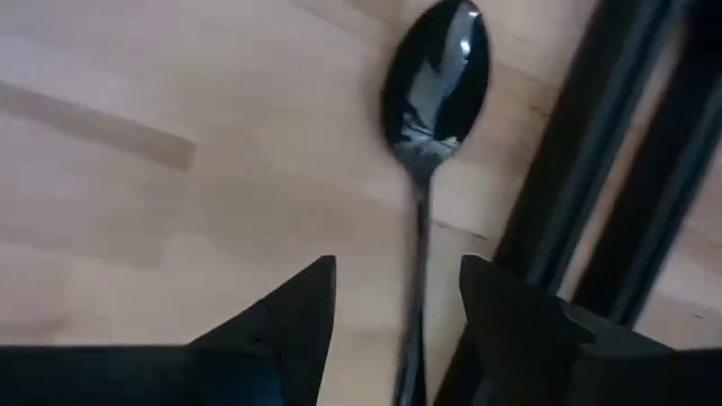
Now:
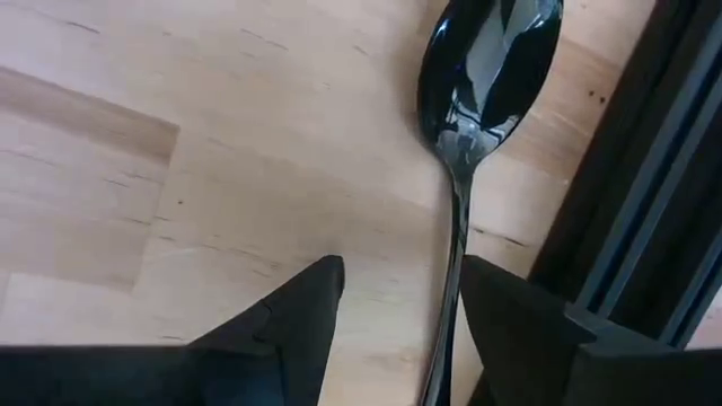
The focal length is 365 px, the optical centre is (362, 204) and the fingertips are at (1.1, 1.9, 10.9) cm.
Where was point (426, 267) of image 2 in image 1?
[399, 259]
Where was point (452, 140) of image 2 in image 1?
[409, 149]
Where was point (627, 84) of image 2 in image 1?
[563, 101]
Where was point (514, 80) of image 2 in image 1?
[460, 102]
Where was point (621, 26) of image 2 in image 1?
[553, 56]
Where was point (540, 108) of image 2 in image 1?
[490, 121]
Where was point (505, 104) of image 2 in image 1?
[451, 121]
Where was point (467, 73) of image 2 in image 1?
[411, 102]
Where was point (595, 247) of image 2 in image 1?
[542, 237]
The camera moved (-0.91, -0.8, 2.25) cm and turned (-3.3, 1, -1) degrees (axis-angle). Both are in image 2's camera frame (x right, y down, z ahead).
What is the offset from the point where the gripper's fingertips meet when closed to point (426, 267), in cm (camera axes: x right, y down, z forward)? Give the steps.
Match in image 1: (399, 259)
Lens distortion: small
Corrected for the turn = (399, 259) rotated by (3.3, -1, 1) degrees = (392, 238)
Shift in x = 392 - 426 = -34 px
Pixels from centre = 392 - 362 = 30 px
Depth = (focal length · move right - pixels from centre · move ahead) / shift = (365 · (-0.91) - 30 · 2.25) / (-34) = (-332.15 - 67.5) / (-34) = -399.65 / (-34) = 11.8 cm
Right of the camera = (x - centre x) · depth / focal length = (426 - 362) · 11.8 / 365 = 2.1 cm
Down from the camera = (y - centre y) · depth / focal length = (267 - 204) · 11.8 / 365 = 2.0 cm
Offset = (right, down, depth) - fingertips = (2.1, 2.0, 11.8) - (1.1, 1.9, 10.9) = (1.0, 0.1, 0.9) cm
Between the fingers? maybe
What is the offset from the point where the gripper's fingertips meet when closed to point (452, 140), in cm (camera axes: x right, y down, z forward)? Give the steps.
Match in image 1: (409, 149)
Lens distortion: small
Corrected for the turn = (409, 149) rotated by (3.3, -1, 1) degrees = (404, 128)
Shift in x = 404 - 452 = -48 px
Pixels from centre = 404 - 362 = 42 px
Depth = (focal length · move right - pixels from centre · move ahead) / shift = (365 · (-0.91) - 42 · 2.25) / (-48) = (-332.15 - 94.5) / (-48) = -426.65 / (-48) = 8.9 cm
Right of the camera = (x - centre x) · depth / focal length = (452 - 362) · 8.9 / 365 = 2.2 cm
Down from the camera = (y - centre y) · depth / focal length = (140 - 204) · 8.9 / 365 = -1.6 cm
Offset = (right, down, depth) - fingertips = (2.2, -1.6, 8.9) - (1.1, 1.9, 10.9) = (1.1, -3.5, -2.0) cm
Between the fingers? no
